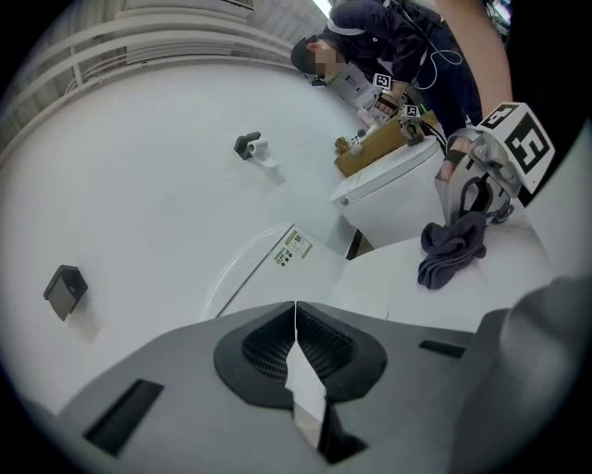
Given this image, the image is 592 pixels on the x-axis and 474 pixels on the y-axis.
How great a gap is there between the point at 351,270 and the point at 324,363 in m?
0.270

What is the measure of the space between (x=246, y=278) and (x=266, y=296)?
0.063m

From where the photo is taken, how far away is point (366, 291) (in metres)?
0.253

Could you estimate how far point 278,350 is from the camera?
0.265ft

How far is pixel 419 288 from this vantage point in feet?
0.584

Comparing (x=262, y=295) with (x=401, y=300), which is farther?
(x=262, y=295)

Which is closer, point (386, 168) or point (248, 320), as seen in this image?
point (248, 320)

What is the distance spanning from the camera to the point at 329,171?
1.177 meters

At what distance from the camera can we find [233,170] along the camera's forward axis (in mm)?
686

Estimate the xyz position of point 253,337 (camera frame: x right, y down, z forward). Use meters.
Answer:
(-0.022, 0.053, 0.061)

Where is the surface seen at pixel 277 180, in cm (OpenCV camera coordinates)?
(-11.7, -34.5, 83.5)

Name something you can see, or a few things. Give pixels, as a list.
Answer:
- cloth [452, 249]

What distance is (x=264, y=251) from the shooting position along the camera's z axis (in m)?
0.347

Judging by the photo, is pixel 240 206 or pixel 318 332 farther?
pixel 240 206

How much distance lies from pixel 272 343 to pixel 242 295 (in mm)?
236

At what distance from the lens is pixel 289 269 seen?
0.357 meters

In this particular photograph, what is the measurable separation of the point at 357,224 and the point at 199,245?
0.835 meters

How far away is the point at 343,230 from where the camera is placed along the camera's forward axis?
3.466 feet
